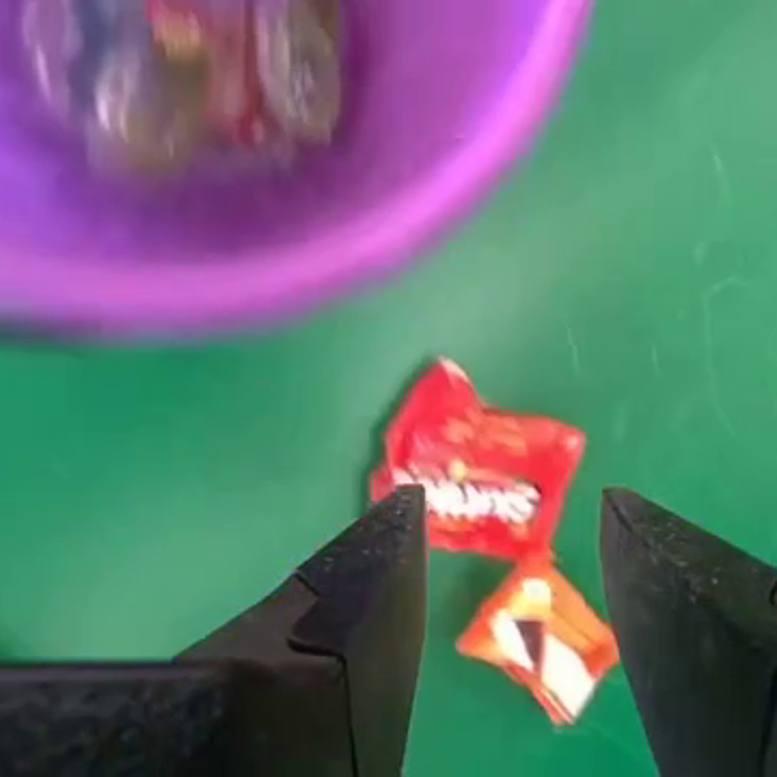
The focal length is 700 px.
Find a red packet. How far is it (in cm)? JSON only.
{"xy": [493, 460], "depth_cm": 26.8}
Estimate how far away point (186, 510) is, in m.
0.249
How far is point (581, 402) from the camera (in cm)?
29.2
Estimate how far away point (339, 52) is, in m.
0.228
